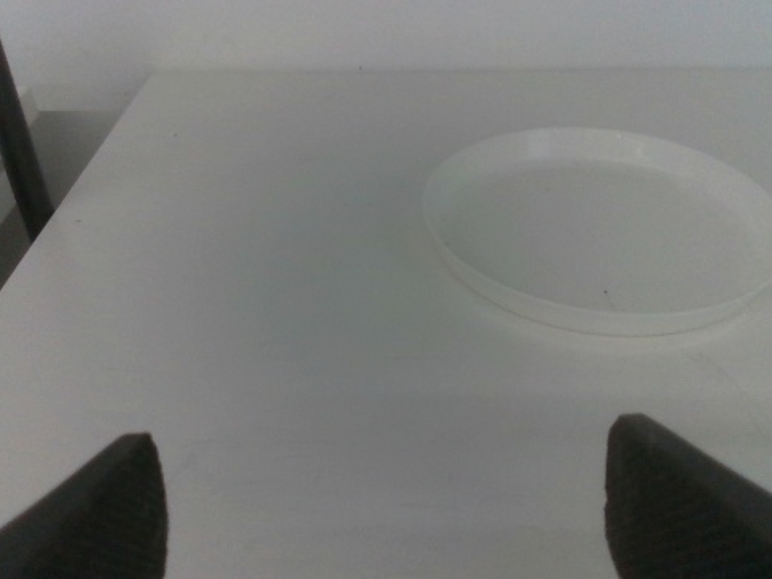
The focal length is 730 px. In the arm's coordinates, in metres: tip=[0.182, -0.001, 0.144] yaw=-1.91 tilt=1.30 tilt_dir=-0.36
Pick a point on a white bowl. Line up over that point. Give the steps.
White bowl: at (607, 229)
Going straight down, the gripper lands: below the image
Error right in the image ≈ 0.133 m
Error up in the image ≈ 0.261 m
Image right, in the arm's axes = (cos(yaw), sin(yaw)) = (cos(-1.91), sin(-1.91)) = (-0.333, -0.943)
Image up, in the arm's axes = (-sin(yaw), cos(yaw)) = (0.943, -0.333)
Move = error right * image right + error up * image up = 0.133 * (-0.333, -0.943) + 0.261 * (0.943, -0.333) = (0.202, -0.212) m
New position = tip + move = (0.182, -0.001) + (0.202, -0.212) = (0.384, -0.213) m
Length of the move = sqrt(0.202^2 + (-0.212)^2) = 0.293 m
Lined up before moving (within 0.02 m)? 0.293 >= 0.02, so no
